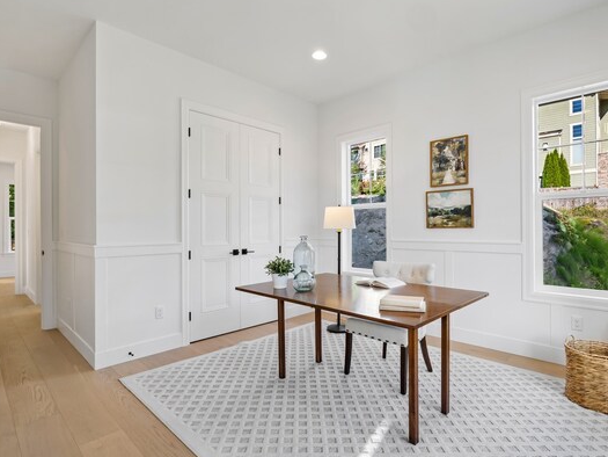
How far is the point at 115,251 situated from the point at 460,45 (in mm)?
3625

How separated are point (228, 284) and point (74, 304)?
1455mm

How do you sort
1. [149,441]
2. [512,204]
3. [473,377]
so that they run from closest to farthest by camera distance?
[149,441]
[473,377]
[512,204]

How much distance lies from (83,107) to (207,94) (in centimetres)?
110

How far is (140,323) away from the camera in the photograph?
10.3ft

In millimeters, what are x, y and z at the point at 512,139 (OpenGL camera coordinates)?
(1868, 791, -2886)

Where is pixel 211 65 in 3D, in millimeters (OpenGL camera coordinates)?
(-954, 1703, -3643)

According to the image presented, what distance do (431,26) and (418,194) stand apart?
5.09 ft

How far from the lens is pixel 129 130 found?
310cm

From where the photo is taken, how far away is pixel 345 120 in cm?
437

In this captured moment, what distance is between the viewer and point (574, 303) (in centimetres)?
256

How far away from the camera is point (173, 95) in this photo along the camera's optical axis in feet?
11.1

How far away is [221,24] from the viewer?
2.90 meters

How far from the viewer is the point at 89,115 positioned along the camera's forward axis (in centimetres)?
307

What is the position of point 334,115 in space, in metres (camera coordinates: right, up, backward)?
(0.42, 1.51, -4.53)

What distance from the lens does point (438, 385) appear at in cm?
235

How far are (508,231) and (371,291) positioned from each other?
1.59 metres

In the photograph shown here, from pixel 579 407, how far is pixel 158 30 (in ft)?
13.9

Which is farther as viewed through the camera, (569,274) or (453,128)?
(453,128)

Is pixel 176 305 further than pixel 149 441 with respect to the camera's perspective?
Yes

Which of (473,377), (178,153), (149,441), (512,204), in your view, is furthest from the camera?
(178,153)

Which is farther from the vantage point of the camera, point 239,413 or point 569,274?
point 569,274

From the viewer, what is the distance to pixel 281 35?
3024mm
